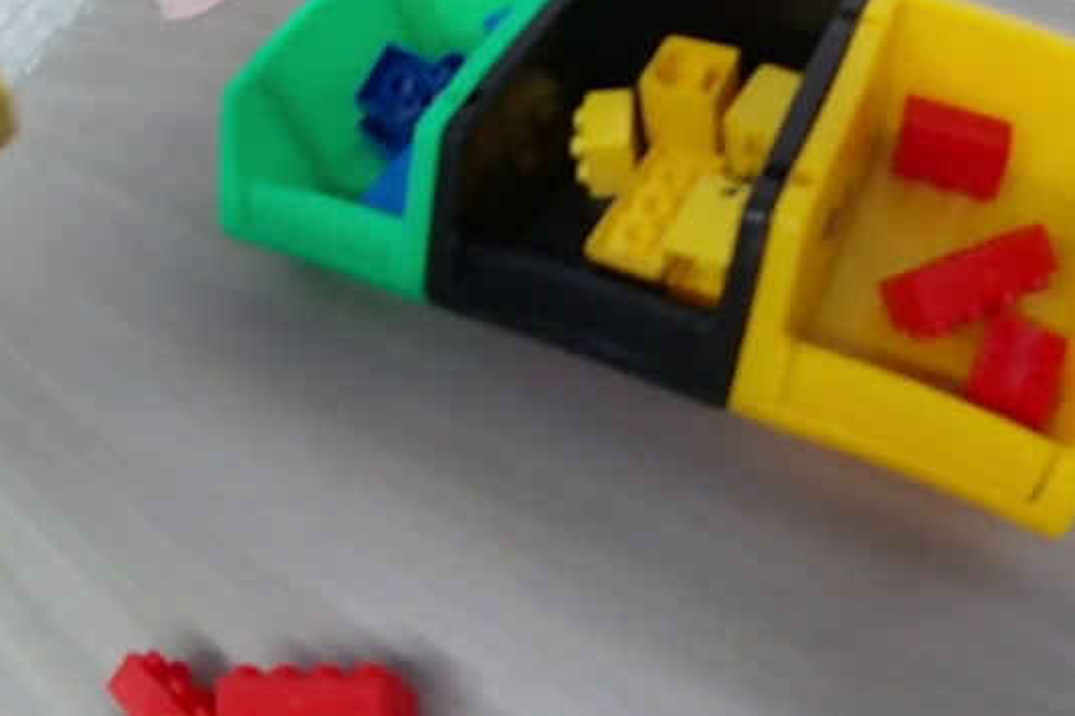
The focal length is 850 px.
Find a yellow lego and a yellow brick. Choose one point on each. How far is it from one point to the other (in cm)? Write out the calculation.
Yellow lego: pixel (692, 75), depth ≈ 32.9 cm
Yellow brick: pixel (603, 122), depth ≈ 32.9 cm
Offset in the image plane ≈ 4.2 cm
Depth offset = 32.9 − 32.9 = 0.0 cm
Straight-line distance = √(offset in the image plane² + depth offset²) = √(4.2² + 0.0²) = 4.2 cm
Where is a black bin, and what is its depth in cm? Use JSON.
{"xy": [514, 217], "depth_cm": 32.9}
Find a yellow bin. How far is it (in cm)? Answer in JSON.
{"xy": [827, 371], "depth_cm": 25.5}
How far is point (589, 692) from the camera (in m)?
0.266
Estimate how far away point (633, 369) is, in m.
0.283
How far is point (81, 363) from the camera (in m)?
0.360
